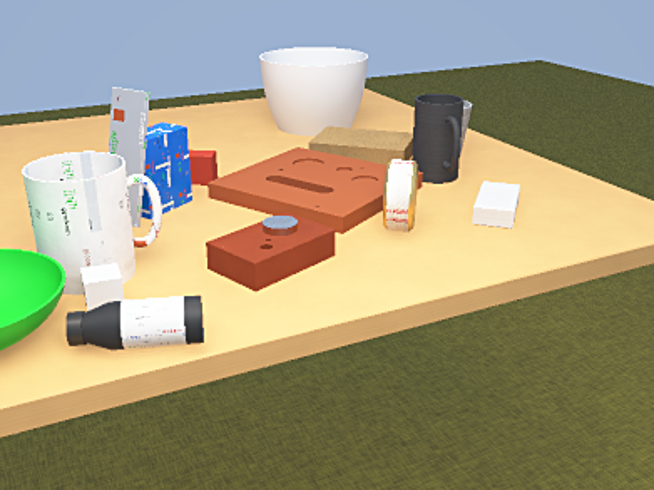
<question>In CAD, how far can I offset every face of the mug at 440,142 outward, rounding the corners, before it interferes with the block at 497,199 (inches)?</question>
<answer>1.8</answer>
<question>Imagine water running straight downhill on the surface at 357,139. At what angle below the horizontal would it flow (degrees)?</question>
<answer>2</answer>
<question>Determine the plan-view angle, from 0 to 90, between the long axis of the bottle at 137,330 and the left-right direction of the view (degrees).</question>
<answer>9</answer>
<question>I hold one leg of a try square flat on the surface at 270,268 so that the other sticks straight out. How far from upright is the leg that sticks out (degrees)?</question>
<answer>89</answer>
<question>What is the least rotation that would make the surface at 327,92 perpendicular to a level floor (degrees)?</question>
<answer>9</answer>
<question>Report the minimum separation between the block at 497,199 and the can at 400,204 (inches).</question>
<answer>2.8</answer>
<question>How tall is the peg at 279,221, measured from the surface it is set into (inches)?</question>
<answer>0.3</answer>
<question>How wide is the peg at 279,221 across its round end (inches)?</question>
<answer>1.5</answer>
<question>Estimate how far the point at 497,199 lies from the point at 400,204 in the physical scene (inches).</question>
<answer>5.9</answer>
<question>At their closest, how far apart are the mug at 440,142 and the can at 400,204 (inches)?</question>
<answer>4.5</answer>
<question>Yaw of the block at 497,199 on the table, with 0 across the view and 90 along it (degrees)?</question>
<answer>72</answer>
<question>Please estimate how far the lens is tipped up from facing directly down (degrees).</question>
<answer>66</answer>
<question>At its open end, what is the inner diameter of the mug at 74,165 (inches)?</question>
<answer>3.8</answer>
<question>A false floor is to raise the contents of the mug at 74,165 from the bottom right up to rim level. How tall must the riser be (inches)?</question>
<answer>4.6</answer>
